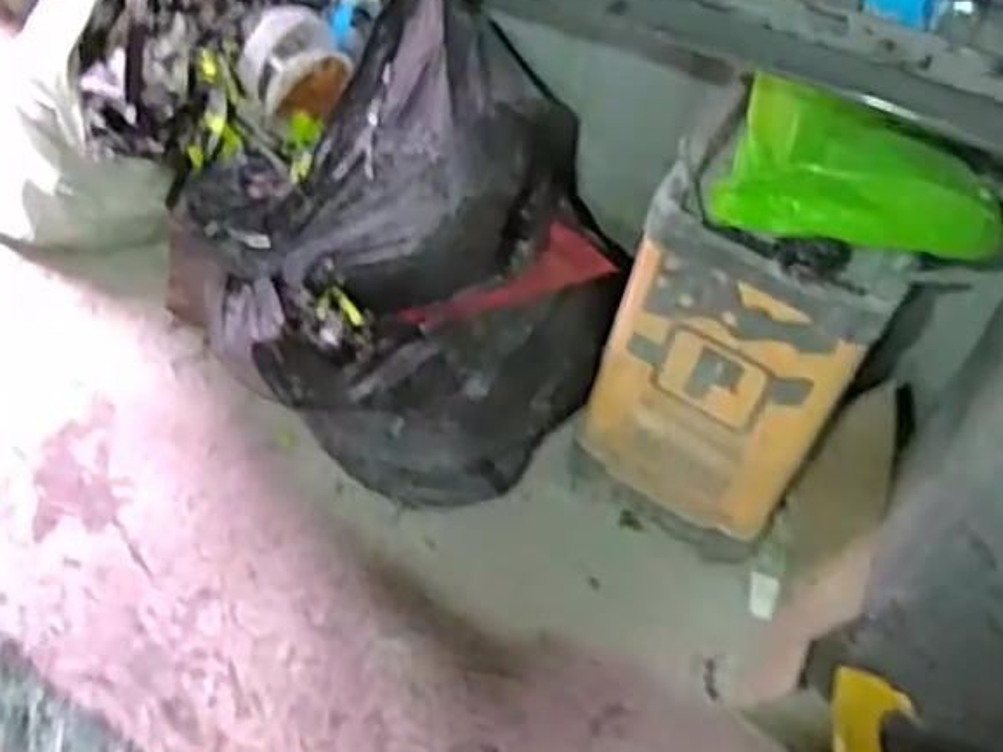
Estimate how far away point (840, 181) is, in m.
1.15
